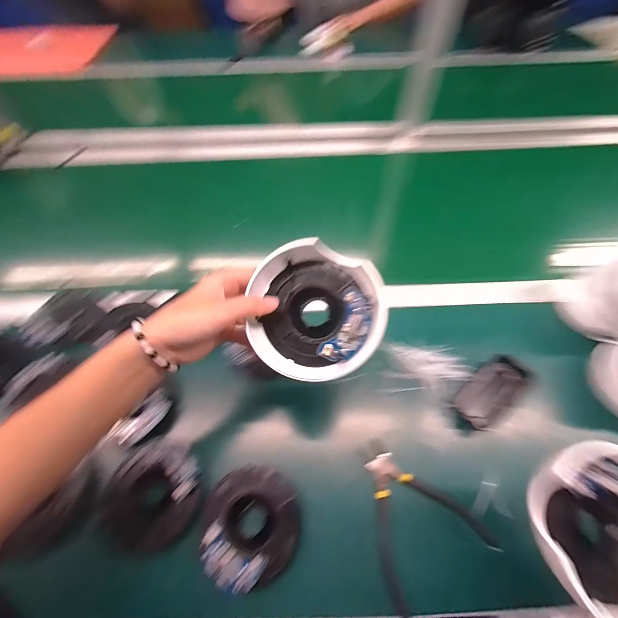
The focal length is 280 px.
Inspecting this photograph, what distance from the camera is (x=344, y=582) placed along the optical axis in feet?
0.939

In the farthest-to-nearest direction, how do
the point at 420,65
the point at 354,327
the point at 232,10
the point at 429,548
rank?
the point at 232,10 → the point at 420,65 → the point at 429,548 → the point at 354,327

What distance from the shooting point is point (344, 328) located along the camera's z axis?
0.817 ft

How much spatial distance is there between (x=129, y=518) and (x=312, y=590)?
0.207m

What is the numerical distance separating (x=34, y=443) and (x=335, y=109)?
164.9 cm

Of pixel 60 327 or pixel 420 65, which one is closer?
pixel 60 327

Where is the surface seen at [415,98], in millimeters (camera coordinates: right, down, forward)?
(240, -476, 639)

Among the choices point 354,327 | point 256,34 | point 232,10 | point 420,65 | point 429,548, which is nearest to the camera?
point 354,327

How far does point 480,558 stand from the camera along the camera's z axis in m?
0.292

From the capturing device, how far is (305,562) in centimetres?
29.6

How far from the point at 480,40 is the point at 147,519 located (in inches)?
64.63

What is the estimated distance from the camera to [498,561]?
0.290 meters

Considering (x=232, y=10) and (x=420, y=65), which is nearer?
(x=420, y=65)

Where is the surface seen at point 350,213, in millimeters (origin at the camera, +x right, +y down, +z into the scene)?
(143, -333, 982)

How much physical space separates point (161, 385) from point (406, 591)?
0.342 m

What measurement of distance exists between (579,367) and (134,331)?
21.58 inches

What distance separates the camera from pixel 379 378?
0.394 meters

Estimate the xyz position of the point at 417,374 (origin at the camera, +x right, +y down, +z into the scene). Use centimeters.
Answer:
(15.1, 9.1, 39.3)

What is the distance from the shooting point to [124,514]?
1.010 feet

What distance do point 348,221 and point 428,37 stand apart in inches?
19.73

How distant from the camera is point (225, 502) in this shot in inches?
12.08

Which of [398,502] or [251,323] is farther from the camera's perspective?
[398,502]

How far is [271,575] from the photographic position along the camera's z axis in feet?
0.908
